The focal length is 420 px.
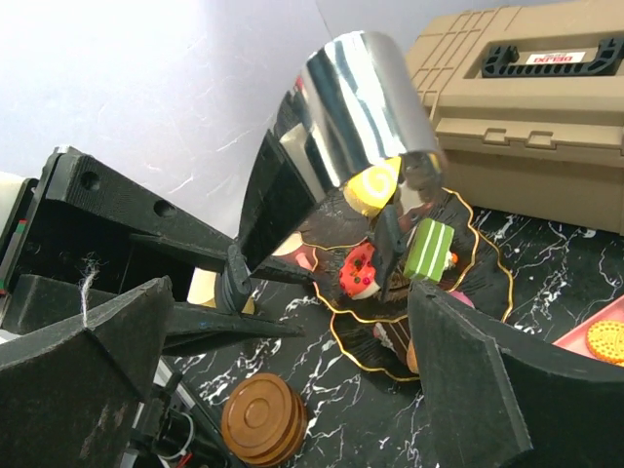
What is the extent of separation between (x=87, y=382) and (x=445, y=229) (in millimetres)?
416

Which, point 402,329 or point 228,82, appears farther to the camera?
point 228,82

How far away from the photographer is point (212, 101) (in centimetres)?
81.6

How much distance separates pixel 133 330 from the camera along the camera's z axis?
0.11m

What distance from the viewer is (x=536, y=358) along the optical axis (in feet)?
0.25

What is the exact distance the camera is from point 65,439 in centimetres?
8.2

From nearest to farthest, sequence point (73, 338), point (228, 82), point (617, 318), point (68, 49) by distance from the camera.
point (73, 338) → point (617, 318) → point (68, 49) → point (228, 82)

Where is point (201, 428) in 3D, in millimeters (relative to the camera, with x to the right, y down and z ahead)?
(-165, 289, 622)

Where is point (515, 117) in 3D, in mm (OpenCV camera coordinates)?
(226, -130, 471)

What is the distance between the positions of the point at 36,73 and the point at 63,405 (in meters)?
0.71

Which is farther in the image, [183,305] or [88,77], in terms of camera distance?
[88,77]

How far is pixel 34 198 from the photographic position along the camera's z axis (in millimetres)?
167

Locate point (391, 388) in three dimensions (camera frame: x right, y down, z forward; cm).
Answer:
(10.2, 19.9, 54.1)

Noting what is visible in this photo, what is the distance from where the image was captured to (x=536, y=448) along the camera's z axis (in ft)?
0.23

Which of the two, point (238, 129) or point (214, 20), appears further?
point (238, 129)

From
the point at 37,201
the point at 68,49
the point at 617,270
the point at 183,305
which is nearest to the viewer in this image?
the point at 37,201

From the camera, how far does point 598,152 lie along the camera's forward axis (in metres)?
0.42

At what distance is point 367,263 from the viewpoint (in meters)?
0.47

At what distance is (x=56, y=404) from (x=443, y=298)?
99 millimetres

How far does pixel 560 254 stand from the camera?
554 mm

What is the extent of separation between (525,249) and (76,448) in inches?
23.72

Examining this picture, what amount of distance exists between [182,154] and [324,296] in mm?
466

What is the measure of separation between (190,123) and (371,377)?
0.56 metres
